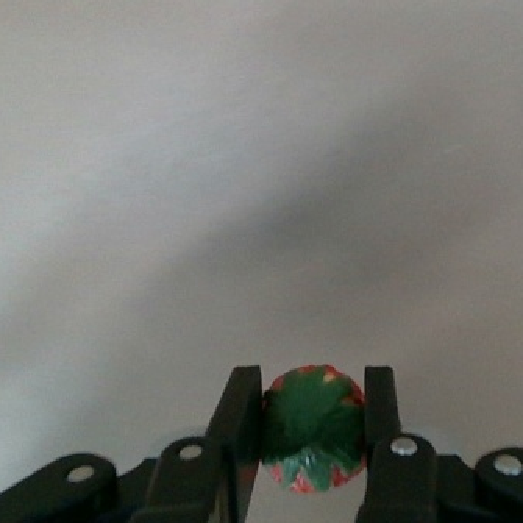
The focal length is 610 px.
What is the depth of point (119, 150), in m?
0.315
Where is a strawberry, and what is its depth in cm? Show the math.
Pixel: (311, 426)
Edges: (312, 366), (312, 492)
Size in pixels = 492 − 366 = 126 px
Actual size ≈ 3.0 cm
Depth = focal length × actual size / size in pixels = 610 × 3.0 / 126 = 14.5 cm
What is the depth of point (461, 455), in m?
0.342
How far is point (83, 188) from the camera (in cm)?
32.9
